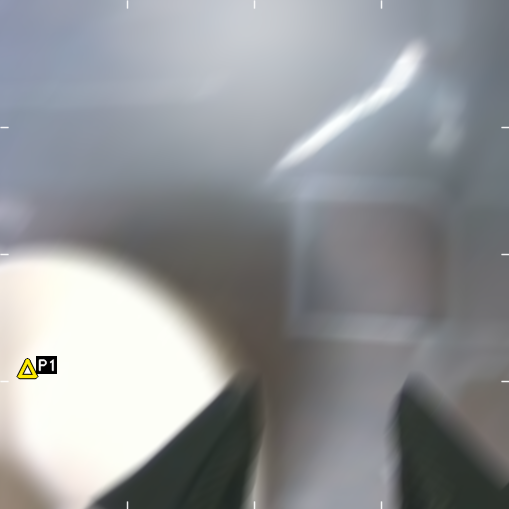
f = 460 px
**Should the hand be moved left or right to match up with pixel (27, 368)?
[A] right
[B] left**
B

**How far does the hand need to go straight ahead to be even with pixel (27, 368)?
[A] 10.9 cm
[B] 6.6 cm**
A

